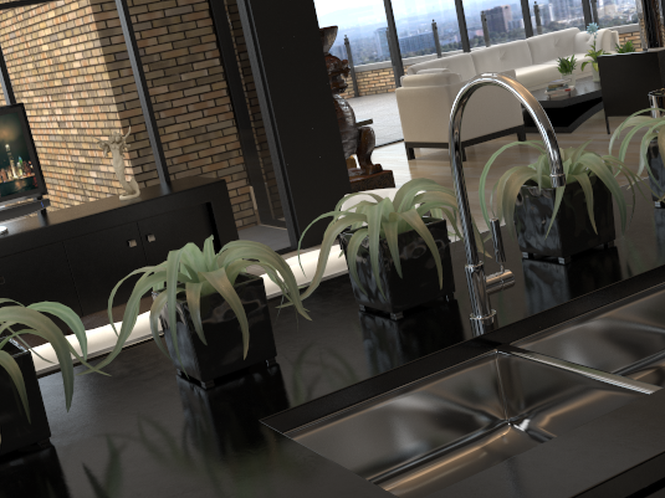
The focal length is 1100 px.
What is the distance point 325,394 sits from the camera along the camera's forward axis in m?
1.66

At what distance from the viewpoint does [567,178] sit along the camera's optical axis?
213 cm

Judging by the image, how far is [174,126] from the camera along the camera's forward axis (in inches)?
300

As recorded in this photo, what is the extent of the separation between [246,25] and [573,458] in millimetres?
6828

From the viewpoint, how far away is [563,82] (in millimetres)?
11127

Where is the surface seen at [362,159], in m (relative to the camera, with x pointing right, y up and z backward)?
(0.25, 0.73, -8.95)

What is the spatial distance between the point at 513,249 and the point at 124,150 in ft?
18.1

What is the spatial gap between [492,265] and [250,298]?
1.93 ft

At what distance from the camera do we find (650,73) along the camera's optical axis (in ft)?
31.8

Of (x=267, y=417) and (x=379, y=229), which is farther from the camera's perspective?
(x=379, y=229)

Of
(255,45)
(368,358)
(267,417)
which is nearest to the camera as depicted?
(267,417)

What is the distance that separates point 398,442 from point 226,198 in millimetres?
5360

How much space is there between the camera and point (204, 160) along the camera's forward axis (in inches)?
305

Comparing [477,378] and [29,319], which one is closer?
[29,319]

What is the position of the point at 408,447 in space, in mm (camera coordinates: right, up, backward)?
(121, -317, -1735)

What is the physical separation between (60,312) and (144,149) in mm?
5815

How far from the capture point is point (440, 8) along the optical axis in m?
13.2

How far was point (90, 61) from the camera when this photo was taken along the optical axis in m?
7.32

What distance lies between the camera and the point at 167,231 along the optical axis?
22.7 ft

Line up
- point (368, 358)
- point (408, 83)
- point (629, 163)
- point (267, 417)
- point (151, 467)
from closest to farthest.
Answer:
point (151, 467)
point (267, 417)
point (368, 358)
point (629, 163)
point (408, 83)

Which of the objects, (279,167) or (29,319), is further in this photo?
(279,167)

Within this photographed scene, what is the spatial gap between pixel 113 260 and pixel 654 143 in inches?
191

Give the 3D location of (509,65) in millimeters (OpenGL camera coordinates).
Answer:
(2139, 2222, -13248)
